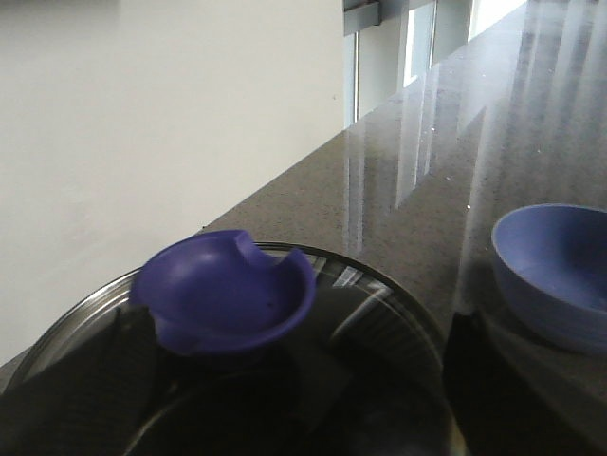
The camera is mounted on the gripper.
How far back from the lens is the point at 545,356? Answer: 0.363 meters
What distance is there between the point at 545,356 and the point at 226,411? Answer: 0.287 meters
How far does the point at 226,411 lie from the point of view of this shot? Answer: 0.177 meters
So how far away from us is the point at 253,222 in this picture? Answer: 0.537 meters
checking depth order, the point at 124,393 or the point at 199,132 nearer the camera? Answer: the point at 124,393
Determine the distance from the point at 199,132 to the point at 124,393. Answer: 0.420 meters
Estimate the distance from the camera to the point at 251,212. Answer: 0.556 meters
